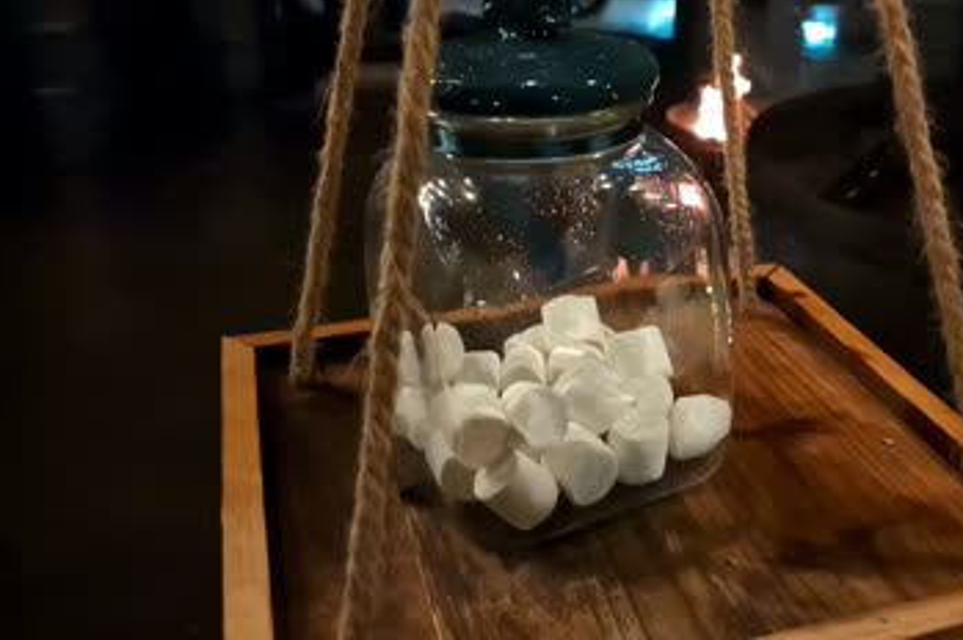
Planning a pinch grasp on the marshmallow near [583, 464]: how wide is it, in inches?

1 inch

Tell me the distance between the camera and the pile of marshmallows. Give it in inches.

25 inches

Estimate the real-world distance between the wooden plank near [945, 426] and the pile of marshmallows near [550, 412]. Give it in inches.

7 inches

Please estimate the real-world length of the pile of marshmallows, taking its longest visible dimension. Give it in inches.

6 inches

